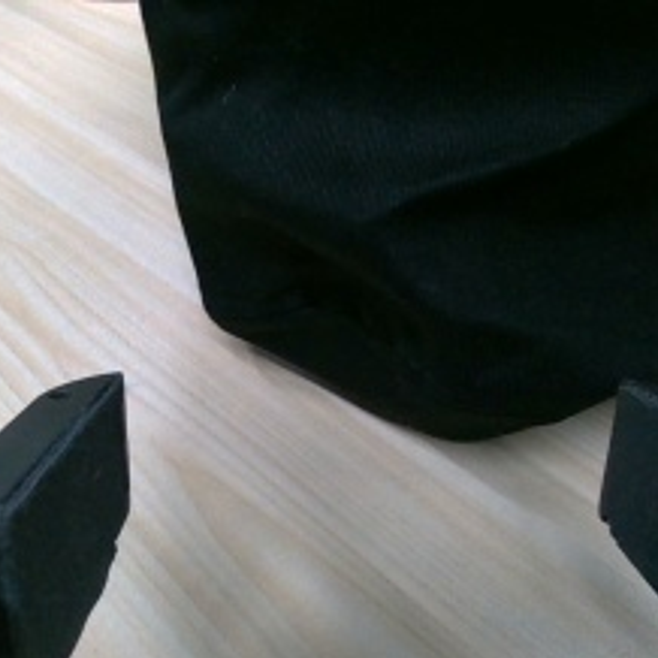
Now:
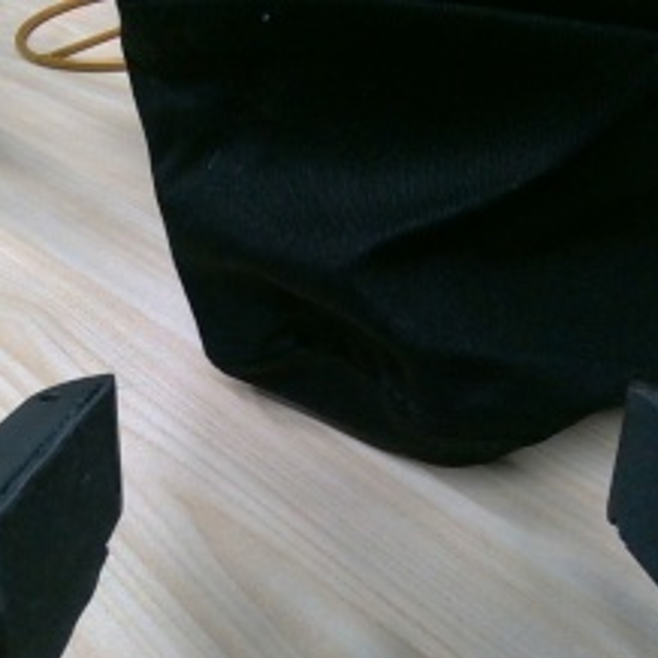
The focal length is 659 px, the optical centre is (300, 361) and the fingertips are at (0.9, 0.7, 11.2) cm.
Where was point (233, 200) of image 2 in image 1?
[249, 140]
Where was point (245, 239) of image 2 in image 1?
[260, 185]
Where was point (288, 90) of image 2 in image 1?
[320, 19]
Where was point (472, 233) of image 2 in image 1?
[511, 195]
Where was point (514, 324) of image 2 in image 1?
[543, 296]
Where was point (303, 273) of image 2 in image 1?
[322, 226]
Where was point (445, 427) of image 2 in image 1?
[459, 400]
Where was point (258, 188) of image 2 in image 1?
[277, 129]
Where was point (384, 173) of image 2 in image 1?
[420, 121]
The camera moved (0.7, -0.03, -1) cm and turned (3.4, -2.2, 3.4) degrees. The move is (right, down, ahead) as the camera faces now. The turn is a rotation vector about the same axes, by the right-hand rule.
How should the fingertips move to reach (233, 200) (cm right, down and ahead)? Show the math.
Match in image 1: (249, 140)
Lens distortion: small
Without the rotation = (249, 140) rotated by (-3.4, 2.2, -3.4) degrees = (263, 186)
Parallax in x = 263 - 233 = 30 px
Pixels from centre = 263 - 300 = -37 px
Depth = (focal length * move right - pixels from centre * move ahead) / parallax = (659 * 0.7 - (-37) * (-1)) / 30 = (461.3 - 37) / 30 = 424.3 / 30 = 14.1 cm
Right of the camera = (x - centre x) * depth / focal length = (233 - 300) * 14.1 / 659 = -1.4 cm
Down from the camera = (y - centre y) * depth / focal length = (200 - 361) * 14.1 / 659 = -3.4 cm
From the fingertips = (right, down, depth) - fingertips = (-1.4, -3.4, 14.1) - (0.9, 0.7, 11.2) = (-2.3, -4.1, 2.9) cm
Between the fingers? no
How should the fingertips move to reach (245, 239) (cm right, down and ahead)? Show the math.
Match in image 1: (260, 185)
Lens distortion: small
Without the rotation = (260, 185) rotated by (-3.4, 2.2, -3.4) degrees = (277, 228)
Parallax in x = 277 - 245 = 32 px
Pixels from centre = 277 - 300 = -23 px
Depth = (focal length * move right - pixels from centre * move ahead) / parallax = (659 * 0.7 - (-23) * (-1)) / 32 = (461.3 - 23) / 32 = 438.3 / 32 = 13.7 cm
Right of the camera = (x - centre x) * depth / focal length = (245 - 300) * 13.7 / 659 = -1.1 cm
Down from the camera = (y - centre y) * depth / focal length = (239 - 361) * 13.7 / 659 = -2.5 cm
From the fingertips = (right, down, depth) - fingertips = (-1.1, -2.5, 13.7) - (0.9, 0.7, 11.2) = (-2.0, -3.2, 2.5) cm
Between the fingers? no
